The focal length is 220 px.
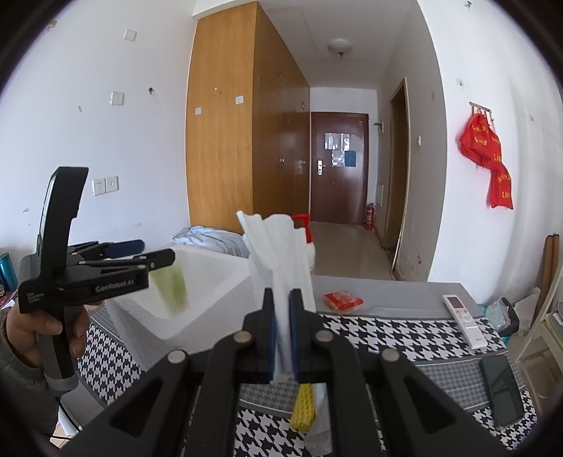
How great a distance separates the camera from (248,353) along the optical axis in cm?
7.5

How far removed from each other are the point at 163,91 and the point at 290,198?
5.843ft

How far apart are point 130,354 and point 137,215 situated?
3.850ft

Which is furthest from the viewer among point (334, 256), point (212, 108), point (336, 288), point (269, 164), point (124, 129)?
point (334, 256)

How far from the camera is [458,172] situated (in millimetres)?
932

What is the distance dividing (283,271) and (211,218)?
1.603m

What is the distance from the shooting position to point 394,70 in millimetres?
1684

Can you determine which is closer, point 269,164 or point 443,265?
point 443,265

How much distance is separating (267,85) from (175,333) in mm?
1860

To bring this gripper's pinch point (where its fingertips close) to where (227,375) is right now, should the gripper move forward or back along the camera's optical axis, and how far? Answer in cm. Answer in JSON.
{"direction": "back", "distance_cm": 7.2}

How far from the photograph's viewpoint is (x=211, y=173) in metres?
1.502

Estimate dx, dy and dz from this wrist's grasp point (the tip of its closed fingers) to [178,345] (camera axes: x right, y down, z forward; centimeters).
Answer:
(-9.1, 5.6, 2.7)

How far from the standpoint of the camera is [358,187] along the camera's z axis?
356.6cm

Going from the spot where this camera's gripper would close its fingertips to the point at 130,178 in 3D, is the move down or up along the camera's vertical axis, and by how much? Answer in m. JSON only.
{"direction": "up", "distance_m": 0.408}

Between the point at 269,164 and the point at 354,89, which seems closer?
the point at 269,164

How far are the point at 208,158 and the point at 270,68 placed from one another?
3.222 feet

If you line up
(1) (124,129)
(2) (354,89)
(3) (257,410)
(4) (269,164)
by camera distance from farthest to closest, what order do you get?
(2) (354,89) > (4) (269,164) > (1) (124,129) > (3) (257,410)

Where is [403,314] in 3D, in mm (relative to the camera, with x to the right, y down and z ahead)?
(263, 163, 394)

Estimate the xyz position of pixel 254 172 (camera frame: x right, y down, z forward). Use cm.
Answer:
(-19.3, -47.3, 146.3)

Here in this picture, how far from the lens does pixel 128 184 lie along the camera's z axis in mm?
1039

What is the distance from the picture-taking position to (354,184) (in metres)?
3.562

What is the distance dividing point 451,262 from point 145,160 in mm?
2129

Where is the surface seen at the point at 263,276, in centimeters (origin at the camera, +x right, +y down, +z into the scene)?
(-1.2, 2.4, 13.6)

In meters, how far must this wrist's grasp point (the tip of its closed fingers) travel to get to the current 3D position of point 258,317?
0.038

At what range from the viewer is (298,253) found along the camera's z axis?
150 mm

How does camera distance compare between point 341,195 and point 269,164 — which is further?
point 341,195

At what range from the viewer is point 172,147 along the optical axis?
53.09 inches
